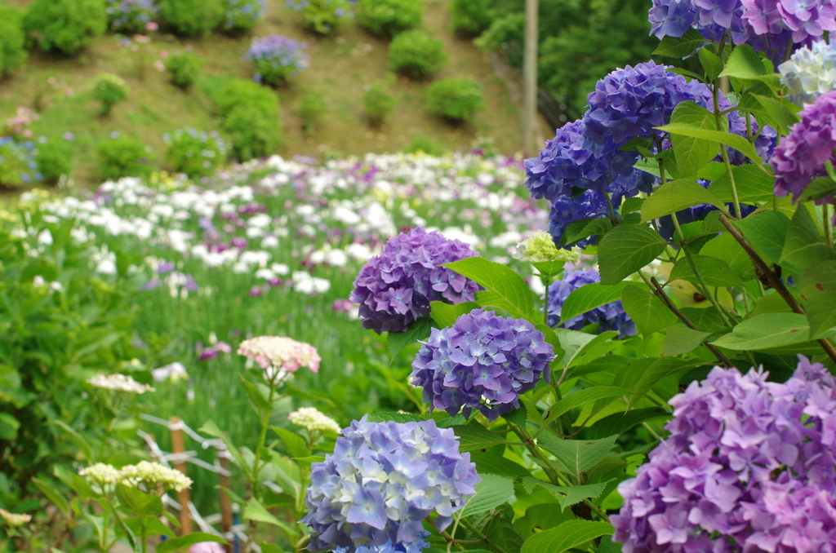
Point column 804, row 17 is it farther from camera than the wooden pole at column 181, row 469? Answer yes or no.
No.
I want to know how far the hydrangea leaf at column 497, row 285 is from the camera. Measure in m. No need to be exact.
1.14 m.
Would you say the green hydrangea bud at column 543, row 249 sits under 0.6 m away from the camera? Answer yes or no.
No.
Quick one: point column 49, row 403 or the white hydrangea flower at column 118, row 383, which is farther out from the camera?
Point column 49, row 403.
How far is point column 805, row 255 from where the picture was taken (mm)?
892 mm.
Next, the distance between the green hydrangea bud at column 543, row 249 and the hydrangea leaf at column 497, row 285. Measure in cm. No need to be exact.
12 cm.
